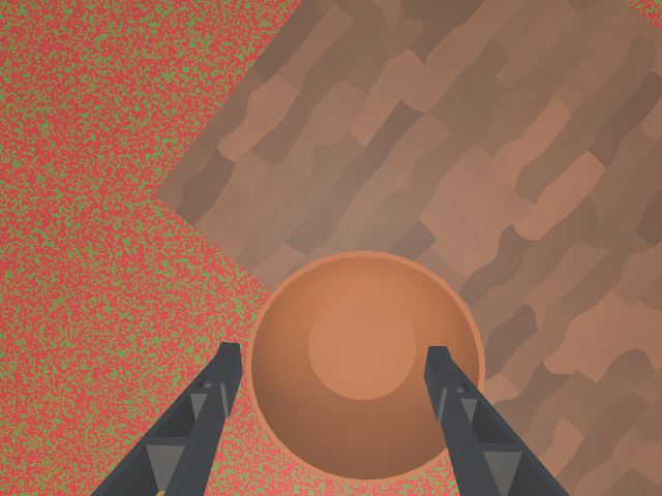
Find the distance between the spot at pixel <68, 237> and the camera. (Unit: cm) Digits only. 24.6
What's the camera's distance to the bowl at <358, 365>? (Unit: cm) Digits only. 23.5
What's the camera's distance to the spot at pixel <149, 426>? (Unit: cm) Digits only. 24.9
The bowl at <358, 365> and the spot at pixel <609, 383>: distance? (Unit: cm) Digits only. 15.4
